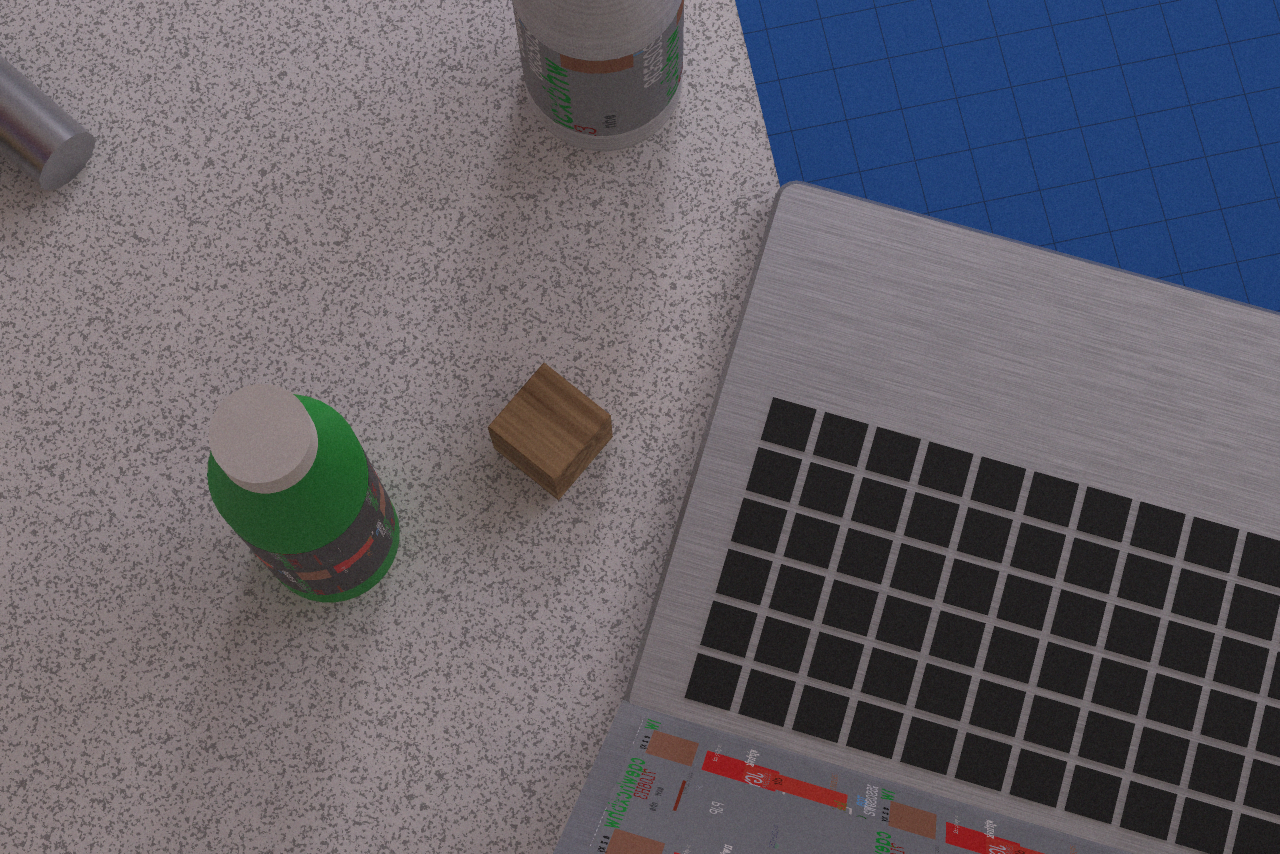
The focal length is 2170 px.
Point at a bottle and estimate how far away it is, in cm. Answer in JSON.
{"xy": [301, 492], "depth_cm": 65.1}
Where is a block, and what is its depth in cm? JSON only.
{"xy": [551, 431], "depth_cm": 74.8}
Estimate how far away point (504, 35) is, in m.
0.820
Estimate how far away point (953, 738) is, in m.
0.736
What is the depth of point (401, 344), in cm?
78.8
